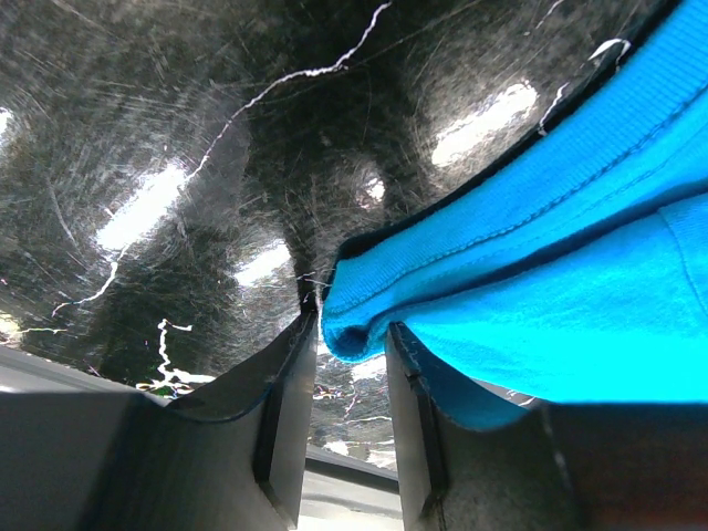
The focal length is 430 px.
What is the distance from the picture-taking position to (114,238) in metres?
0.115

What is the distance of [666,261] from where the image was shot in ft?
0.353

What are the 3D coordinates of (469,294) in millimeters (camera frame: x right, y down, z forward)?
(33, 7, 127)

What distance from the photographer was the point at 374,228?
0.114m

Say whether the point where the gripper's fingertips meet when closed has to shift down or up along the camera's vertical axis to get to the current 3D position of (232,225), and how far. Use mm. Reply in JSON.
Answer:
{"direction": "up", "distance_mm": 31}

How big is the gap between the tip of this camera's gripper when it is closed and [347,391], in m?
0.061

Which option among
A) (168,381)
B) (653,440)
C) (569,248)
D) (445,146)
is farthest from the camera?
(168,381)

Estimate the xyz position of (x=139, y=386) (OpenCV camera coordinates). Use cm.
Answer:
(-9.6, 5.2, 19.1)

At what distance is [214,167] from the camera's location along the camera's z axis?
0.319 ft

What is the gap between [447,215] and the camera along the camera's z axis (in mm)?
109

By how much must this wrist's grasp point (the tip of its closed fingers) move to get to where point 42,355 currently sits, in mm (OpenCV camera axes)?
(-121, 14, 18)

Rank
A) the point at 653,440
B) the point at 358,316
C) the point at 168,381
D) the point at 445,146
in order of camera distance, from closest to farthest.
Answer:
the point at 653,440
the point at 445,146
the point at 358,316
the point at 168,381

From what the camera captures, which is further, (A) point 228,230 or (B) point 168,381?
(B) point 168,381

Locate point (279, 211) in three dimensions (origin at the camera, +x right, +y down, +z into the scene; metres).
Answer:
(-0.019, -0.014, 0.108)

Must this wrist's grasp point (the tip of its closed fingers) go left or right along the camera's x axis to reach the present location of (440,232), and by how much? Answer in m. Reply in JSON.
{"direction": "right", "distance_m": 0.024}

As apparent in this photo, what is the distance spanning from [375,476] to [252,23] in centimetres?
33.2

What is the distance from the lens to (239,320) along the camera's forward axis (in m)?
0.149

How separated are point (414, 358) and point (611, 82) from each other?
0.070 m

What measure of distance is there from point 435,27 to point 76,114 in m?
0.072

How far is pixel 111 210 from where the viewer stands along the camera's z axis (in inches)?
4.21

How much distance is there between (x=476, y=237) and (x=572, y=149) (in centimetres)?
2.9

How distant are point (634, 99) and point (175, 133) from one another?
0.302 ft

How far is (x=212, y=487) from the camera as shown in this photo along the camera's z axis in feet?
0.167

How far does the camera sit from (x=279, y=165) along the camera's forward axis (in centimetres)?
9.7

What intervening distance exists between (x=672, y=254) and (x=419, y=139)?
2.79 inches

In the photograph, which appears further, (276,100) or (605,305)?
(605,305)
